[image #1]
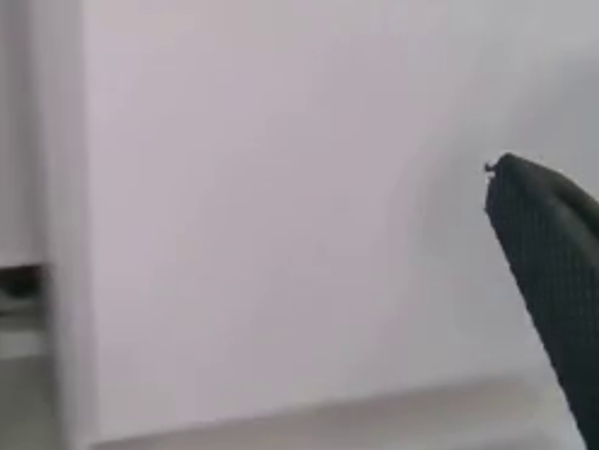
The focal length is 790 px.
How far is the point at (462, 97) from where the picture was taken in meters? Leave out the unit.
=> 0.445
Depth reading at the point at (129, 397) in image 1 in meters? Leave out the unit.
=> 0.544
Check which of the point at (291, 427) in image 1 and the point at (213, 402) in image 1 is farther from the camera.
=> point at (291, 427) in image 1
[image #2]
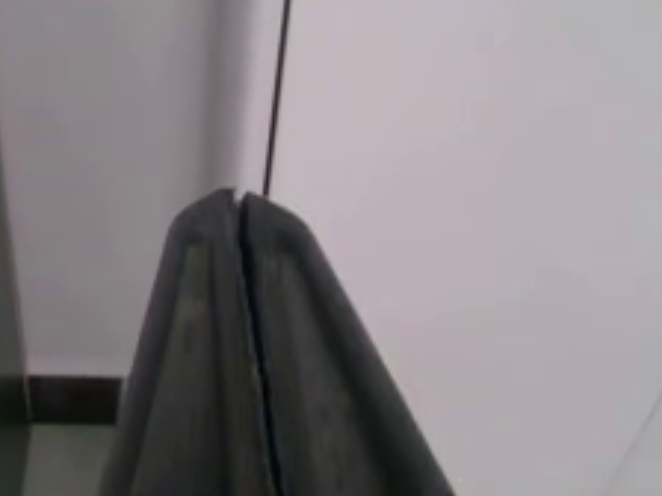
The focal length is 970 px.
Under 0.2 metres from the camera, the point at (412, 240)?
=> no
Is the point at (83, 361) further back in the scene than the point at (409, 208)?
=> yes
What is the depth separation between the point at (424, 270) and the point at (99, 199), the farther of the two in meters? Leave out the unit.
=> 0.255
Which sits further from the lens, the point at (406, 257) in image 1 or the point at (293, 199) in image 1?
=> point at (406, 257) in image 1
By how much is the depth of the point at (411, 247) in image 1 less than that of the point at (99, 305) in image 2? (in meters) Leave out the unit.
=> 0.261
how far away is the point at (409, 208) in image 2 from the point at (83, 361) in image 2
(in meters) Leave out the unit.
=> 0.477
